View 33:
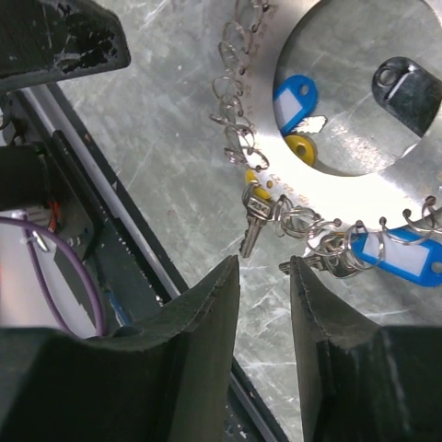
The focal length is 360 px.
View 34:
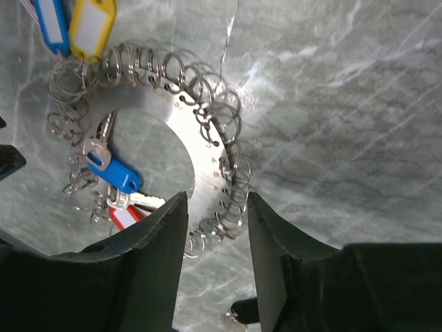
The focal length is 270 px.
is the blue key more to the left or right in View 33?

right

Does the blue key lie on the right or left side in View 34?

left

